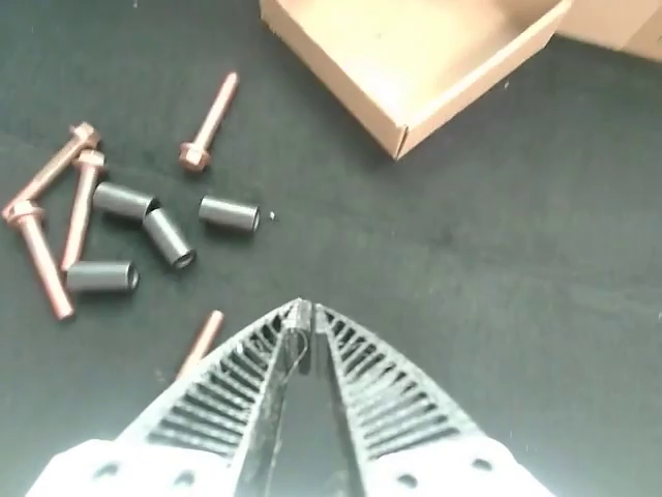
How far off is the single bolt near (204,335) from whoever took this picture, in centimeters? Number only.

28.0

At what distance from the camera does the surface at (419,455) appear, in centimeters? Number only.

7.8

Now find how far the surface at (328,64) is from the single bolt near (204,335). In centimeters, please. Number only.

19.0

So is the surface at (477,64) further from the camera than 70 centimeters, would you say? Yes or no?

no

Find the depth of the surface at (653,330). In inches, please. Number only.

11.3

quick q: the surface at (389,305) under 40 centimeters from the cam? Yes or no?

yes

